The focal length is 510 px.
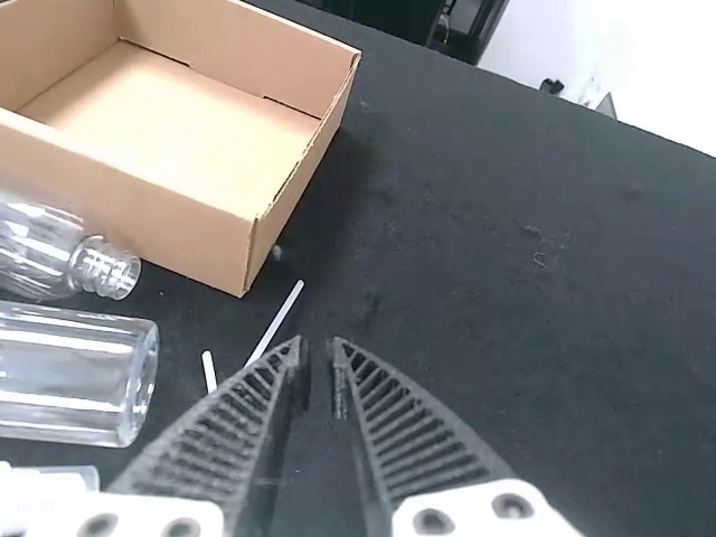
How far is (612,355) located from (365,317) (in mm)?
123

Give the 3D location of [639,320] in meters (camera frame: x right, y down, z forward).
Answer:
(0.150, 0.029, 0.264)

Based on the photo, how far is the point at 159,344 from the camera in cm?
19.9

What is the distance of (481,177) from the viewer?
0.303 metres

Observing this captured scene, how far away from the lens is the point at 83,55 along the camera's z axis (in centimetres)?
28.9

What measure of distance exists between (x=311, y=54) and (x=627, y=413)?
0.789ft

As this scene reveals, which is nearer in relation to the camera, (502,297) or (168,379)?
(168,379)

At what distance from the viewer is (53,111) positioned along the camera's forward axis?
265 millimetres

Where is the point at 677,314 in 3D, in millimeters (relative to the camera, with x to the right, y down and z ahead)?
(175, 27, 272)

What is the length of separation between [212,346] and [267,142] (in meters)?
0.131

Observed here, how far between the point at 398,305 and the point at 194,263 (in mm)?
93

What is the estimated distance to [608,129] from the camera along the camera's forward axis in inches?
14.39

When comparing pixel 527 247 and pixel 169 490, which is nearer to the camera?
pixel 169 490

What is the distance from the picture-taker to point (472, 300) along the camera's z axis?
247 millimetres

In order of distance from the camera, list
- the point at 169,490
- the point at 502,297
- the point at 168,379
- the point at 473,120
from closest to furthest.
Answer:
the point at 169,490
the point at 168,379
the point at 502,297
the point at 473,120

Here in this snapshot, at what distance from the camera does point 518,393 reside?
8.80 inches

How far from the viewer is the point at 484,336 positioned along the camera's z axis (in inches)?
9.32
